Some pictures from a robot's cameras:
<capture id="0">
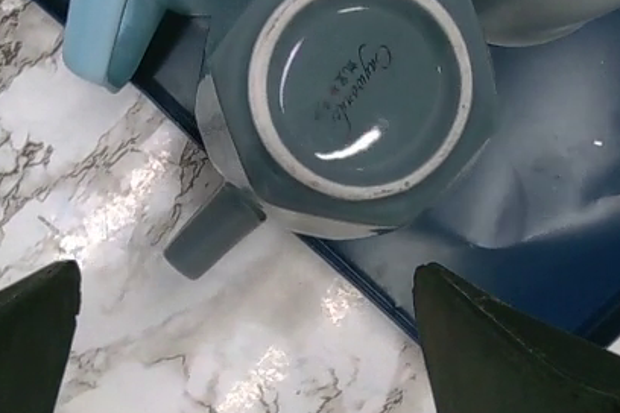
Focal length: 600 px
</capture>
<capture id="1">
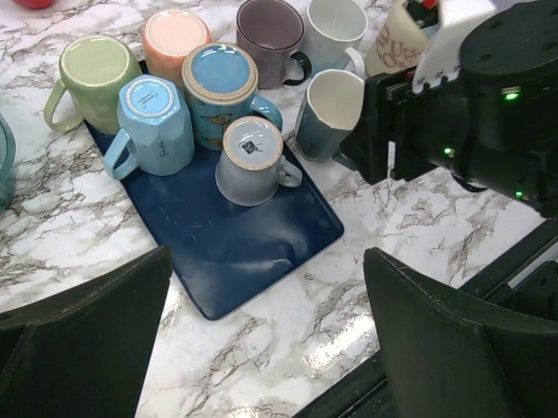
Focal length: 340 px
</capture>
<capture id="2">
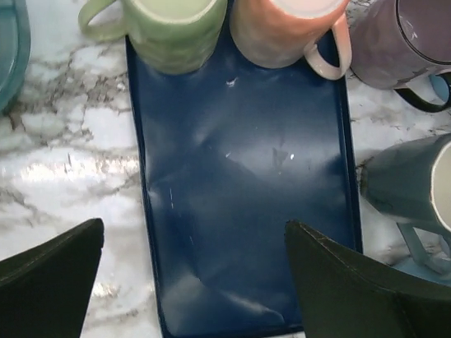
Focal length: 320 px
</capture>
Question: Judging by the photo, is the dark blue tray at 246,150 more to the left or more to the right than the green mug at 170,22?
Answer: Right

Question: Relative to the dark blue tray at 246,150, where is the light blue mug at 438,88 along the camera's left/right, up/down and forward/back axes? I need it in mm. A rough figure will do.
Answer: 207 mm to the right, 68 mm up and 11 mm forward

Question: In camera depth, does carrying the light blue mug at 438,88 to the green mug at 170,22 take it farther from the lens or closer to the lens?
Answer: Closer

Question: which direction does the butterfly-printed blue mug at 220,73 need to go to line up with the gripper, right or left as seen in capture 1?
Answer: Right

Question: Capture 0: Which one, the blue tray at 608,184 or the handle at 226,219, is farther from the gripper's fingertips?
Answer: The blue tray

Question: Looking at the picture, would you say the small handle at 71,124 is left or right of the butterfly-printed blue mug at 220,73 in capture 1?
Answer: Left

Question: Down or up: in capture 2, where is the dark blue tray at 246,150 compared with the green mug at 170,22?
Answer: Down

